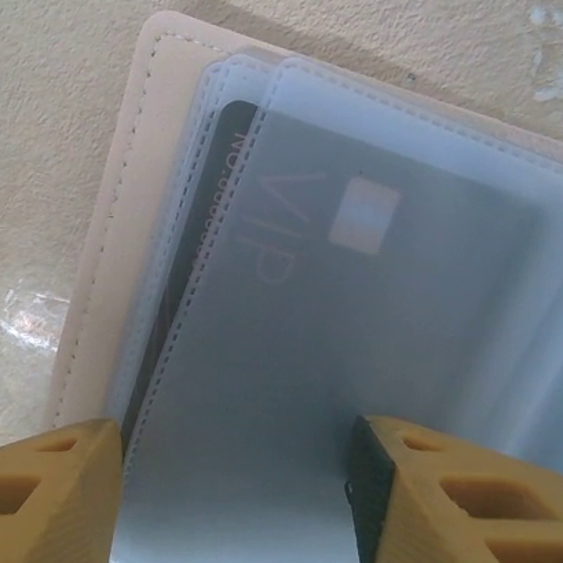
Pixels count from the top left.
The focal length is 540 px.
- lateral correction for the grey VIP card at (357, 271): right
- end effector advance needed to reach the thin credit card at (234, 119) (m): 0.016
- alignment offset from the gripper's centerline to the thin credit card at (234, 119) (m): left: 0.001, then up: 0.052
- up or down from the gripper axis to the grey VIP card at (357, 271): up
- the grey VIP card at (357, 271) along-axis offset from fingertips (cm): 0.9
